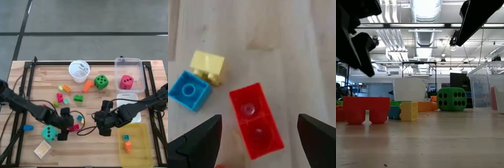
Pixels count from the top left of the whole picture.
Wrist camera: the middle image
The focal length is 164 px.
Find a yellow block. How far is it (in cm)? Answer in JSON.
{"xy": [208, 64], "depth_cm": 16.4}
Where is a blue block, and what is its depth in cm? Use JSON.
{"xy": [189, 90], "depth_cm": 17.0}
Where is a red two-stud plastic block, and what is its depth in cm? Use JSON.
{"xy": [255, 120], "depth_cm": 14.5}
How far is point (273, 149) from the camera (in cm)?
14.0
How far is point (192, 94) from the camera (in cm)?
16.6
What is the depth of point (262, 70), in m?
0.198
